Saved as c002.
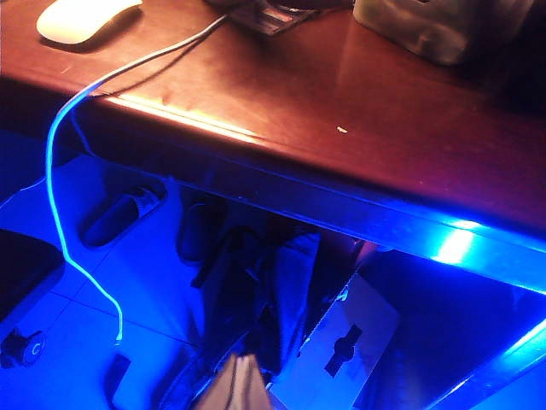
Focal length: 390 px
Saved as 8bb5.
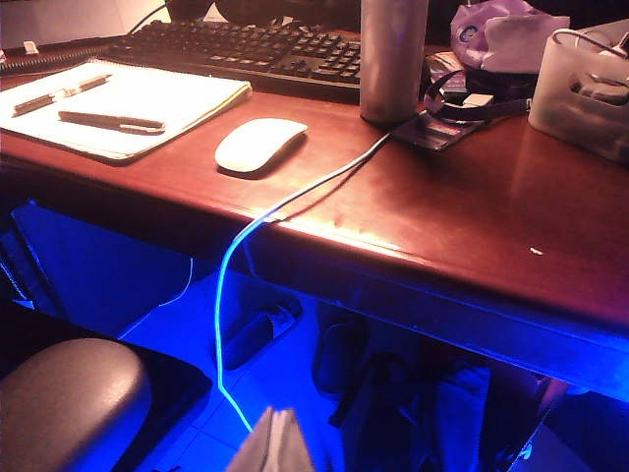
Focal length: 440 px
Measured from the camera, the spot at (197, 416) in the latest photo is 524 mm away.
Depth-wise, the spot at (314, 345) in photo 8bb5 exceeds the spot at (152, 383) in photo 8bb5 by 726 mm.
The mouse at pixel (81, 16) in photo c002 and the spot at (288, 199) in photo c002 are 261 mm apart.
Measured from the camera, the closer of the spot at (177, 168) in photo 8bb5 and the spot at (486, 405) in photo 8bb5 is the spot at (177, 168) in photo 8bb5.
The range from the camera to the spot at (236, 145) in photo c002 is 288 mm.
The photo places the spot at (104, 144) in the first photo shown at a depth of 324 mm.
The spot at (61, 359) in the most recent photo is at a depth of 310 mm.
